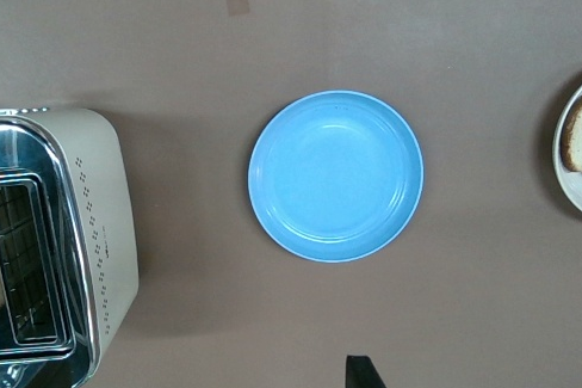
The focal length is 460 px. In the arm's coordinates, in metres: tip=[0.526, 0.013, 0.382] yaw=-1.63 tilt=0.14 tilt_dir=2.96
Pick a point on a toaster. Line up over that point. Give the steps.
Toaster: at (39, 173)
Going straight down, the gripper lands at: (237, 167)
Gap right in the picture ≈ -0.151 m
Gap up in the picture ≈ 0.032 m
Picture right, in the arm's axes = (cos(yaw), sin(yaw)) = (cos(-1.63), sin(-1.63)) = (-0.059, -0.998)
Picture up, in the arm's axes = (-sin(yaw), cos(yaw)) = (0.998, -0.059)
Move = gap right × picture right + gap up × picture up = -0.151 × (-0.059, -0.998) + 0.032 × (0.998, -0.059) = (0.041, 0.149) m
Goal = tip + move = (0.526, 0.013) + (0.041, 0.149) = (0.567, 0.162) m
Length of the move = √(0.041² + 0.149²) = 0.155 m
Already lined up (within 0.02 m)? 0.155 ≥ 0.02, so no
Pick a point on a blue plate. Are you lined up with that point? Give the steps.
Blue plate: at (336, 162)
Going straight down, the gripper lands at: (237, 167)
Gap right in the picture ≈ 0.115 m
Gap up in the picture ≈ 0.005 m
Picture right, in the arm's axes = (cos(yaw), sin(yaw)) = (cos(-1.63), sin(-1.63)) = (-0.059, -0.998)
Picture up, in the arm's axes = (-sin(yaw), cos(yaw)) = (0.998, -0.059)
Move = gap right × picture right + gap up × picture up = 0.115 × (-0.059, -0.998) + 0.005 × (0.998, -0.059) = (-0.002, -0.115) m
Goal = tip + move = (0.526, 0.013) + (-0.002, -0.115) = (0.524, -0.102) m
Length of the move = √((-0.002)² + (-0.115)²) = 0.115 m
Lined up (within 0.02 m)? 0.115 ≥ 0.02, so no
